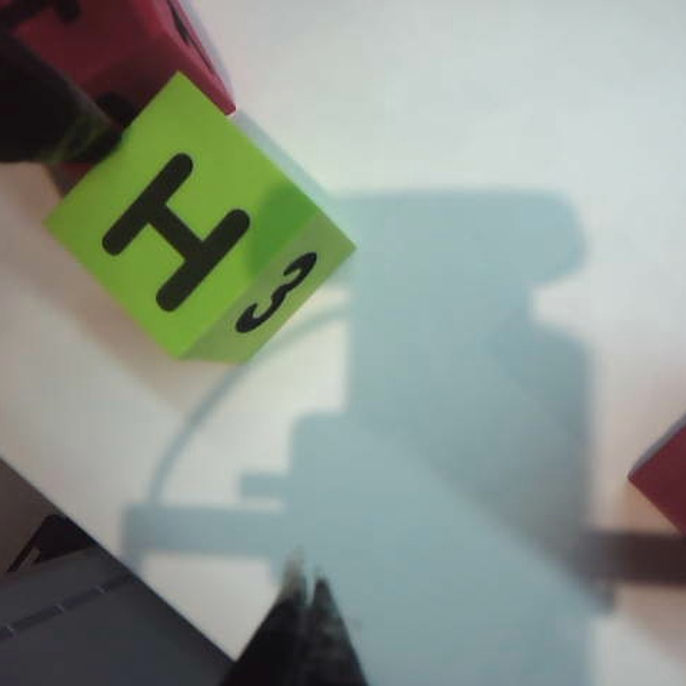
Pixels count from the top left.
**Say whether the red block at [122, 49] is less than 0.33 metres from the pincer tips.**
yes

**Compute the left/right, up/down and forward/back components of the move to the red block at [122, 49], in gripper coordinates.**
left: 0.055 metres / up: 0.059 metres / forward: 0.112 metres

